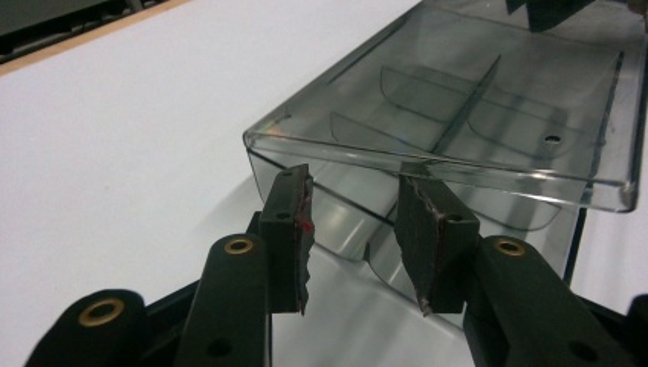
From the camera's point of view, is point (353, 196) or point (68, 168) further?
point (68, 168)

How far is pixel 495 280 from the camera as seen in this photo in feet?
0.208

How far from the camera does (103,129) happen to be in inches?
8.73

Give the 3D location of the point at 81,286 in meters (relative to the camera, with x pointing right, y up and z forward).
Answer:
(-0.107, -0.046, 0.146)

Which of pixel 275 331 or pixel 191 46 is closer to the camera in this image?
pixel 275 331

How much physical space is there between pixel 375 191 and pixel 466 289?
10.3cm

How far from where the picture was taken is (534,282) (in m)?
0.061

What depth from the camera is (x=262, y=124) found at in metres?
0.148

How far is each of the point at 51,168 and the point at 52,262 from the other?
7.2 centimetres

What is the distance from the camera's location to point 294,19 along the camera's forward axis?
334 millimetres

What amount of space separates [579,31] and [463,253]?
0.208 meters

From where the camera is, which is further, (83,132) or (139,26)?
(139,26)

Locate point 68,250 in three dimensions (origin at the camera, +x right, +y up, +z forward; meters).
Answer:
(-0.123, -0.033, 0.159)

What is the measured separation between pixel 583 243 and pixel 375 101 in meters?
0.140

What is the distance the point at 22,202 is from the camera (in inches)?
7.07

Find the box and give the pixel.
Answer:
[473,107]

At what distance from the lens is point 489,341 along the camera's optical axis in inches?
2.58

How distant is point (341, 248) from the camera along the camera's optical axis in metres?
0.146
